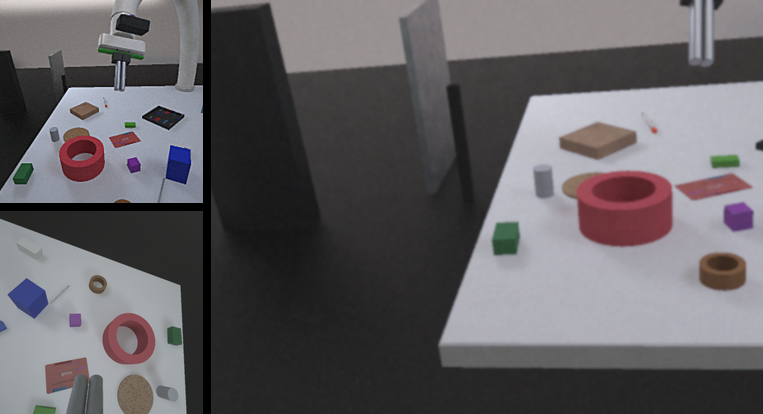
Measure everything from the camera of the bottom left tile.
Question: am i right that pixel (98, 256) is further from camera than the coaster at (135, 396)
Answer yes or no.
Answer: yes

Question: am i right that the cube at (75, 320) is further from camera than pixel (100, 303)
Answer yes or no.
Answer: no

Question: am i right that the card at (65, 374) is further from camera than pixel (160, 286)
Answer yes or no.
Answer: no

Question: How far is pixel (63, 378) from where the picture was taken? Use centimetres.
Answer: approx. 27.1 centimetres

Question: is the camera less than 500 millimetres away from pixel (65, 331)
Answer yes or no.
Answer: yes

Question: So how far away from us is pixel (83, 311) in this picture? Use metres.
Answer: approx. 0.338 metres

